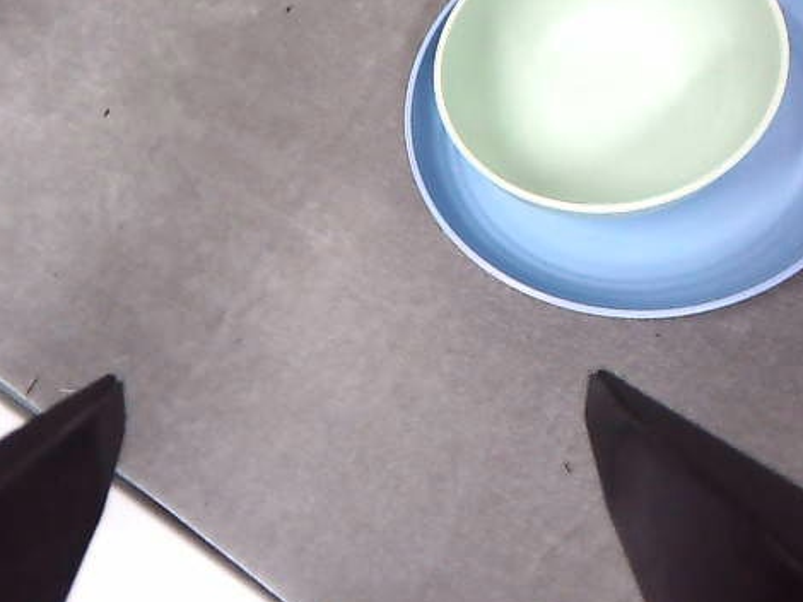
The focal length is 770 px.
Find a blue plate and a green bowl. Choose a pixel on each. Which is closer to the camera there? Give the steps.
Blue plate: at (701, 253), depth: about 33.0 cm
Green bowl: at (612, 57), depth: about 38.1 cm
Depths: 33.0 < 38.1
Answer: blue plate
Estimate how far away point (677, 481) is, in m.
0.093
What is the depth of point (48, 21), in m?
0.493
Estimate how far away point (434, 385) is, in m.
0.344
